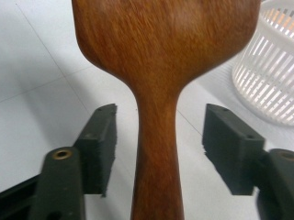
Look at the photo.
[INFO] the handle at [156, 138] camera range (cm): 8.4
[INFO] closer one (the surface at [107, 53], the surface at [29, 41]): surface at [107, 53]
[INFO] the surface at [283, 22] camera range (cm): 26.2
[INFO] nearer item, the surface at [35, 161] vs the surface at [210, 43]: surface at [210, 43]
